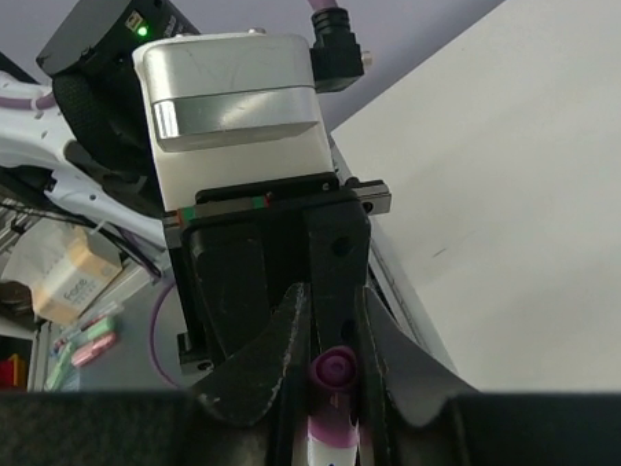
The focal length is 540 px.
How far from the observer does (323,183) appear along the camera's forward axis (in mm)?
185

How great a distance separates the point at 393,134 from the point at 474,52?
147mm

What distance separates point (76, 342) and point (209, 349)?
2.405 feet

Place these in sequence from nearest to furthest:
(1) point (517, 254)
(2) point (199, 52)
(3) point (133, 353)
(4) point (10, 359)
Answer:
1. (2) point (199, 52)
2. (1) point (517, 254)
3. (3) point (133, 353)
4. (4) point (10, 359)

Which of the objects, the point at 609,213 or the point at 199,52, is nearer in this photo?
the point at 199,52

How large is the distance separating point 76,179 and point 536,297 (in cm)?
42.4

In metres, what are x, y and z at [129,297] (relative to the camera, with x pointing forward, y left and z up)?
(0.850, 0.279, -0.100)

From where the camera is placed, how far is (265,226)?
177 millimetres

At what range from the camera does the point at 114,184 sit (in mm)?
295

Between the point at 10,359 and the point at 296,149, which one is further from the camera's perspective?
the point at 10,359

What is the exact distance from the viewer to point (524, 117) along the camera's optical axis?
0.580 meters

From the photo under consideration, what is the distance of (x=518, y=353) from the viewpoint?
1.503ft

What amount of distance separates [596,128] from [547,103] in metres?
0.068

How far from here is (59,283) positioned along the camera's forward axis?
0.863m

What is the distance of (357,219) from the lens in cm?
17.4

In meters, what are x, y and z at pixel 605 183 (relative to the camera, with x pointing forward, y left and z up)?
(0.487, -0.277, 0.046)

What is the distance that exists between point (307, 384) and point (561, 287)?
42.1 centimetres

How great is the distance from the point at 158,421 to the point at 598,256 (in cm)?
49.9

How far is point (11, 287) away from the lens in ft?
5.288

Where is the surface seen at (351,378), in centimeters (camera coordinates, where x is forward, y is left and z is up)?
(12.0, -0.9, -3.2)

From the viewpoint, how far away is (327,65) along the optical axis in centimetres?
14.9

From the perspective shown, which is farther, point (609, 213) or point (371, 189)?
point (609, 213)

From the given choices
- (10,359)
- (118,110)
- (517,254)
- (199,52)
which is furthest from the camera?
(10,359)
